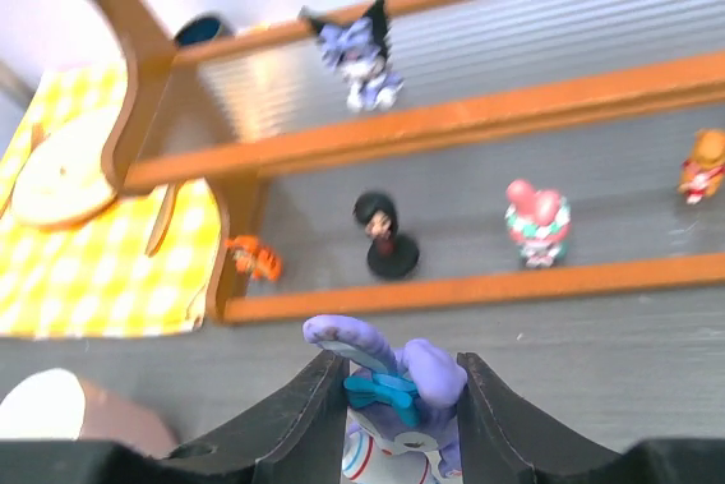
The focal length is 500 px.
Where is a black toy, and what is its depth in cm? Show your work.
Position in the image: (392, 258)
Endpoints: (362, 195), (403, 276)
Apparent size = sqrt((403 - 362)**2 + (276 - 195)**2) = 91 px
Actual size ~ 7.3 cm
Depth = focal length * actual size / apparent size = 500 * 7.3 / 91 = 40.1 cm
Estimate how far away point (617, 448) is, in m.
0.328
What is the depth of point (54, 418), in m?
0.331
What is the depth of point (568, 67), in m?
0.322
